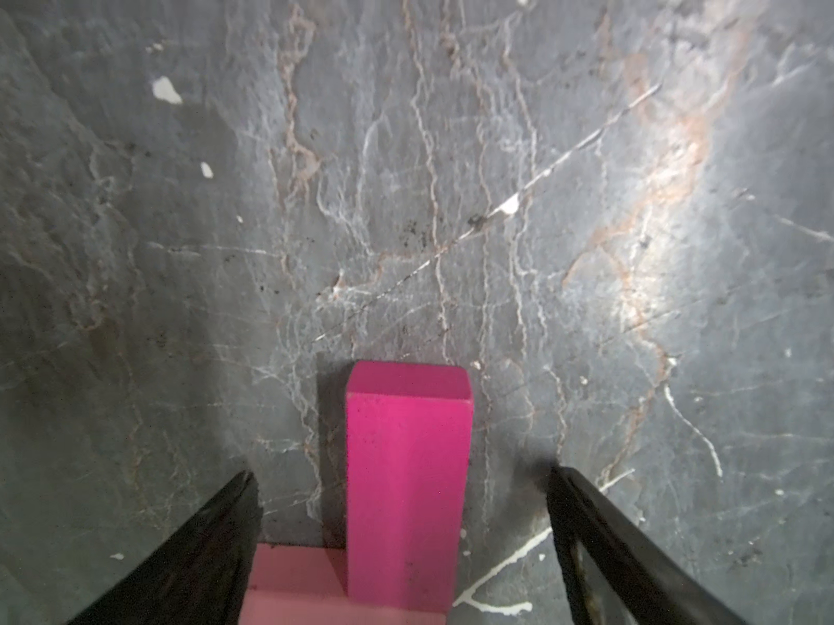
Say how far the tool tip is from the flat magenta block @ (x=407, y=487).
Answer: The Euclidean distance from the gripper fingertips to the flat magenta block @ (x=407, y=487) is 1.6 cm.
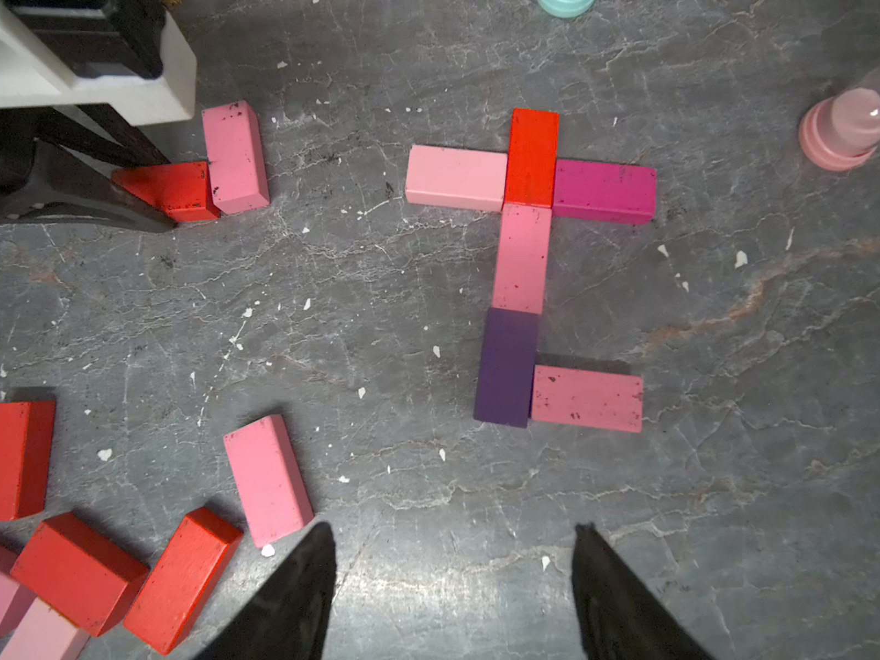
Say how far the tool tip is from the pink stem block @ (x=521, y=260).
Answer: The Euclidean distance from the gripper fingertips to the pink stem block @ (x=521, y=260) is 15.4 cm.
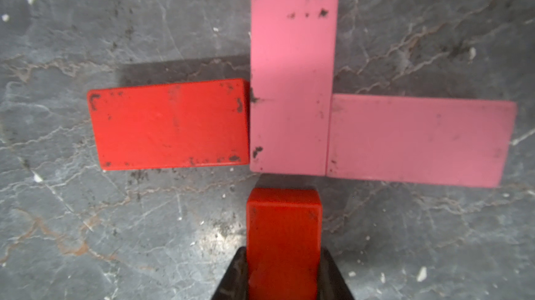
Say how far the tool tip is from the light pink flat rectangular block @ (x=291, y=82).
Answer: The Euclidean distance from the gripper fingertips to the light pink flat rectangular block @ (x=291, y=82) is 7.3 cm.
